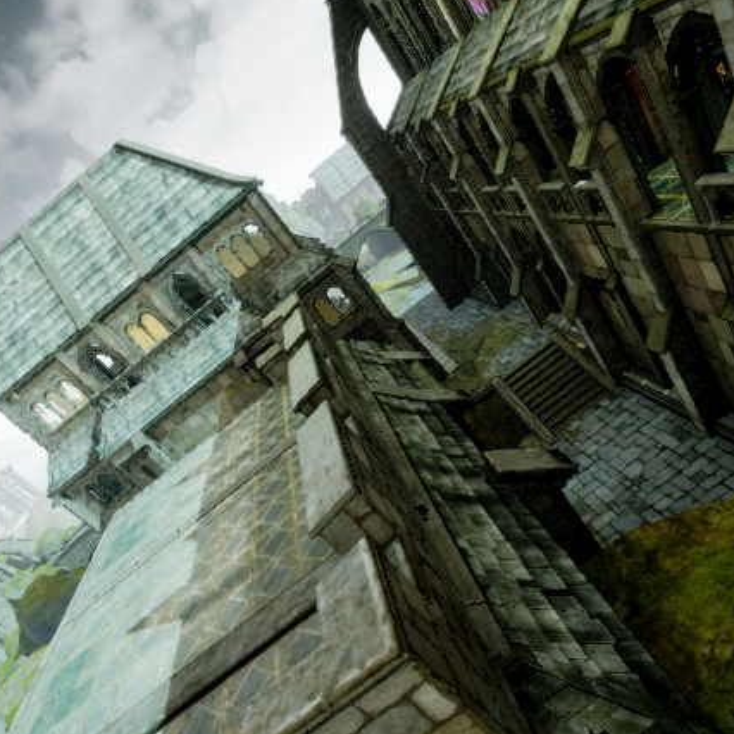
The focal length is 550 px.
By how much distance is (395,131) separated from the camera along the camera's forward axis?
3559 centimetres

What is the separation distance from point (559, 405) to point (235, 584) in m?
21.2

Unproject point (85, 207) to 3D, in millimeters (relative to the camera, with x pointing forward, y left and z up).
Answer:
(32387, 15457, 8521)

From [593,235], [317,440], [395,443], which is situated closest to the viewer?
[317,440]

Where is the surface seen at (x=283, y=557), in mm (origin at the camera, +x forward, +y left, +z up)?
(8893, 1381, -3186)

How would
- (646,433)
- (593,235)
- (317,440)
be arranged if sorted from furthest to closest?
(646,433) → (593,235) → (317,440)

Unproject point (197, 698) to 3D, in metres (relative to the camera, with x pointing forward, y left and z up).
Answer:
(7.52, 2.44, -4.78)

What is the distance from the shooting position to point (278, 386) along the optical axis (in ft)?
56.2

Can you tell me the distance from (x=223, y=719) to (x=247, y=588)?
2221mm

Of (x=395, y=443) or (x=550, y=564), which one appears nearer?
(x=550, y=564)

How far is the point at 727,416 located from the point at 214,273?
2533 centimetres

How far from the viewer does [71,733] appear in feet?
28.7

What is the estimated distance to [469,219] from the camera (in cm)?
3362

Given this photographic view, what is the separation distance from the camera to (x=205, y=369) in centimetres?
2915

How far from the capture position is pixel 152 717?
25.0 feet

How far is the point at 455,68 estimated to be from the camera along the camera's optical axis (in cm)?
2625

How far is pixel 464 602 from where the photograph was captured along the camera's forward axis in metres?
5.87

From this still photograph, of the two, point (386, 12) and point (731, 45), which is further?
point (386, 12)

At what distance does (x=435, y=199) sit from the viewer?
37359 millimetres

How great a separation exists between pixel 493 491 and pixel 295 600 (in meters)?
3.64

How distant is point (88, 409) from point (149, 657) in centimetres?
2613

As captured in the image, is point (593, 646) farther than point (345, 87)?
No

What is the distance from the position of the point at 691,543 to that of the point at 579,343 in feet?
71.3
